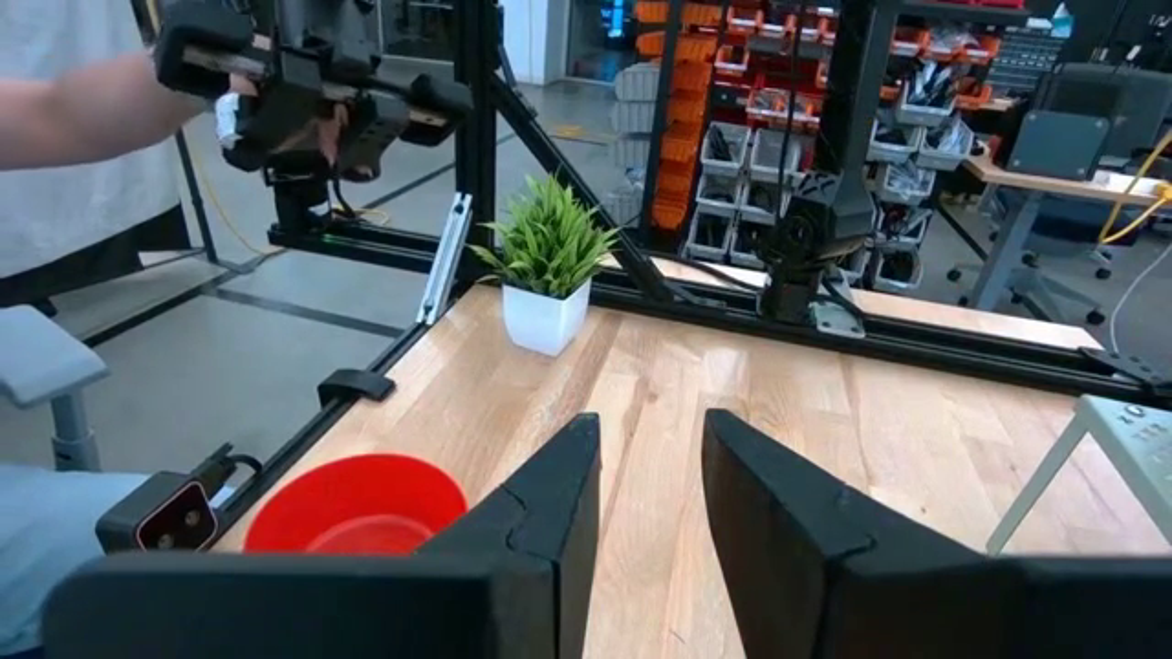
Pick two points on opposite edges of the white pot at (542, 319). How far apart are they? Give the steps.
Real size ≈ 7.8 cm
Edge pixels: (506, 322), (585, 317)
Apparent size = √((585 − 506)² + (322 − 317)²) = 79 px
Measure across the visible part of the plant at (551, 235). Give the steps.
Real size ≈ 9.9 cm
Edge pixels: (506, 285), (581, 204)
Apparent size = √((581 − 506)² + (285 − 204)²) = 110 px
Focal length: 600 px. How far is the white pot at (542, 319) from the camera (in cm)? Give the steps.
Depth = focal length × real size / apparent size = 600 × 7.8 / 79 = 59.2 cm
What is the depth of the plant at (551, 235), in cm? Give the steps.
Depth = focal length × real size / apparent size = 600 × 9.9 / 110 = 54.0 cm
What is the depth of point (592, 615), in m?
0.345
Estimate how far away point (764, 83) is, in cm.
202.7
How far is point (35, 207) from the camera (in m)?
1.738
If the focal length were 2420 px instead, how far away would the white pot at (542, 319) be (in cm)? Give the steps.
Depth = focal length × real size / apparent size = 2420 × 7.8 / 79 = 238.9 cm
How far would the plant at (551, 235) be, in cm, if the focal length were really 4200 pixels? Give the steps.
Depth = focal length × real size / apparent size = 4200 × 9.9 / 110 = 378.0 cm
